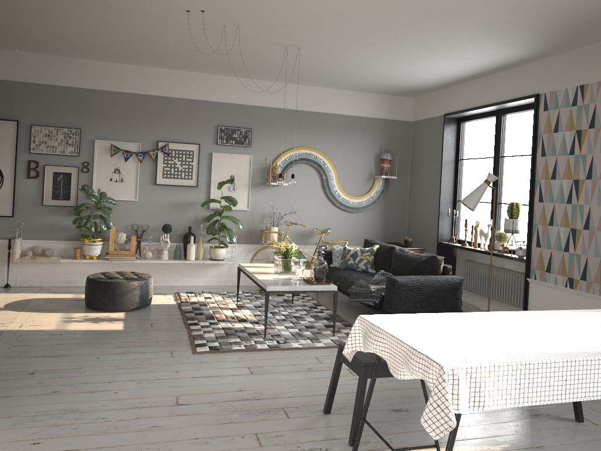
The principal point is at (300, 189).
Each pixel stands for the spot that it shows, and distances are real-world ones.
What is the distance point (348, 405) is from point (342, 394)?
19cm

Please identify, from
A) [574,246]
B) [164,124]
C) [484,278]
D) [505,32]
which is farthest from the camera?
[164,124]

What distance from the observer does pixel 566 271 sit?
5.23 meters

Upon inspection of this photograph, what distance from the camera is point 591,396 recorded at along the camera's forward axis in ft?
7.27

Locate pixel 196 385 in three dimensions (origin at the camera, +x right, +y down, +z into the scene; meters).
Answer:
(-0.74, 1.40, 3.71)

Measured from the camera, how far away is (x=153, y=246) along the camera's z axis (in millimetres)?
7079

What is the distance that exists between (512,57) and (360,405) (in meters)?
4.30

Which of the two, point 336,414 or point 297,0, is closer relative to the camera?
point 336,414

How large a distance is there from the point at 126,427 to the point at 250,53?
4321mm

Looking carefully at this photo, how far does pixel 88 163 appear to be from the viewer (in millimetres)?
6902

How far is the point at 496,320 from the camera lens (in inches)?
111

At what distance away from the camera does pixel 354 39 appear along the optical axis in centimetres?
532

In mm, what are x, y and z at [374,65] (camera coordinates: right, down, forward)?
(908, -1522, 6351)

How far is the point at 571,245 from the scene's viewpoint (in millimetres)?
5180

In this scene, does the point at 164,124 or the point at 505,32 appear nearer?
the point at 505,32

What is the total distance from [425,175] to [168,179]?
380 centimetres

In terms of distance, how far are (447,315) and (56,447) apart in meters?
2.22

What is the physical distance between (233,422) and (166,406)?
0.48 metres

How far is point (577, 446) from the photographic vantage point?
10.1ft

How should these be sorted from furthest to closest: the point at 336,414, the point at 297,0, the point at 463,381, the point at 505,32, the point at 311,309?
the point at 311,309, the point at 505,32, the point at 297,0, the point at 336,414, the point at 463,381

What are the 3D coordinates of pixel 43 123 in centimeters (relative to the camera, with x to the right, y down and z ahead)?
(-333, -87, 674)

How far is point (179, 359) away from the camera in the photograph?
13.9ft

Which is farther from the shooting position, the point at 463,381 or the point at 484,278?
the point at 484,278
